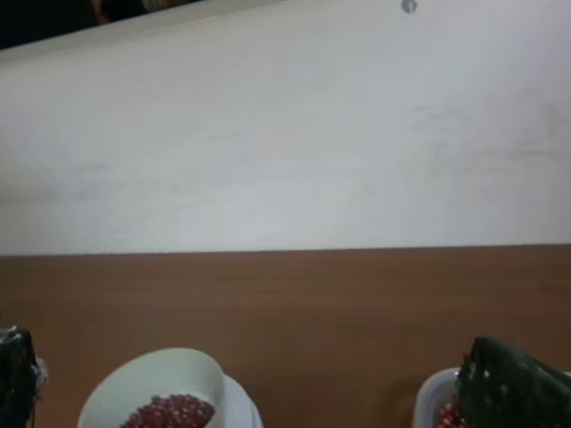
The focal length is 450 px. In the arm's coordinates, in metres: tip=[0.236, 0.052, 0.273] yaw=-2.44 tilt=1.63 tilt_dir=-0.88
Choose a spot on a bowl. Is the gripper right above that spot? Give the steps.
Bowl: at (171, 371)
Going straight down, the gripper lands: below the picture
Offset right in the picture ≈ -0.125 m
Offset up in the picture ≈ 0.250 m
Picture right, in the arm's axes = (cos(yaw), sin(yaw)) = (cos(-2.44), sin(-2.44)) = (-0.764, -0.645)
Picture up, in the arm's axes = (-sin(yaw), cos(yaw)) = (0.645, -0.764)
Move = offset right × picture right + offset up × picture up = -0.125 × (-0.764, -0.645) + 0.250 × (0.645, -0.764) = (0.257, -0.110) m
Goal = tip + move = (0.236, 0.052) + (0.257, -0.110) = (0.493, -0.058) m
Length of the move = √(0.257² + (-0.110)²) = 0.280 m
Lined up (within 0.02 m)? 0.280 ≥ 0.02, so no
